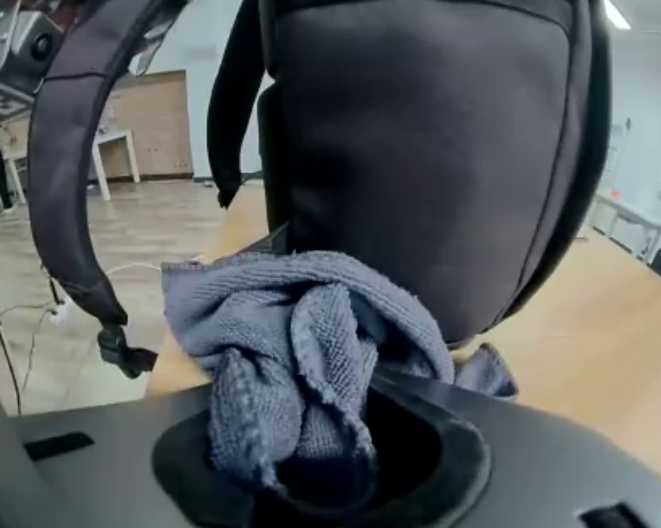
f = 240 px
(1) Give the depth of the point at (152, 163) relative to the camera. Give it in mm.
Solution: 2685 mm from the camera.
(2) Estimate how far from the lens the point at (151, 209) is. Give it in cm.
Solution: Roughly 206.7 cm.
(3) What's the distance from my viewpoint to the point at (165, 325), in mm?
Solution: Looks like 1011 mm.
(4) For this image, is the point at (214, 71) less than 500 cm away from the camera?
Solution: Yes.
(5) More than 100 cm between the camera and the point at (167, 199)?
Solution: Yes.
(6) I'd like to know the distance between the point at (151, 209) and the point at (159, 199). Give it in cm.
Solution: Close to 27.1 cm.
